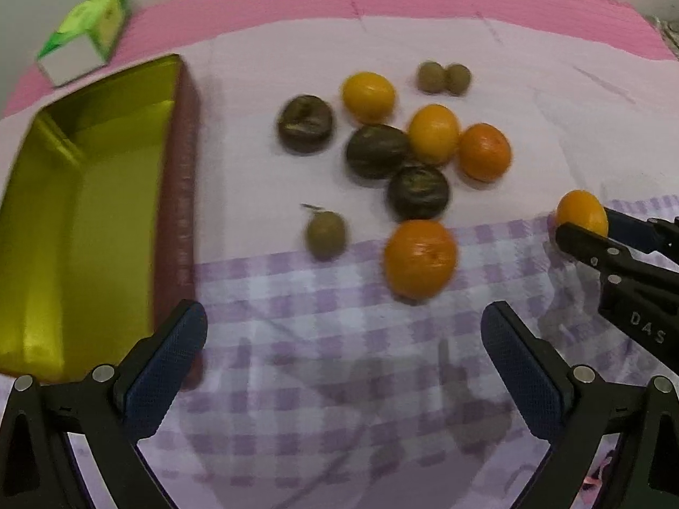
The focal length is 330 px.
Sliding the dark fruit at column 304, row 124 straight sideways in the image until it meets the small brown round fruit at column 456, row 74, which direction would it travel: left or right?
right
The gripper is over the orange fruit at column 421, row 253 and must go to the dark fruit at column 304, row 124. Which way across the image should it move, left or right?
left
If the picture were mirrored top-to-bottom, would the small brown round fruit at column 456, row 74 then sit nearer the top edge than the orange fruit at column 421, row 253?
no
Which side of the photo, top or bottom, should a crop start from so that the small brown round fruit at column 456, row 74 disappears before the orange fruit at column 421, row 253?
top
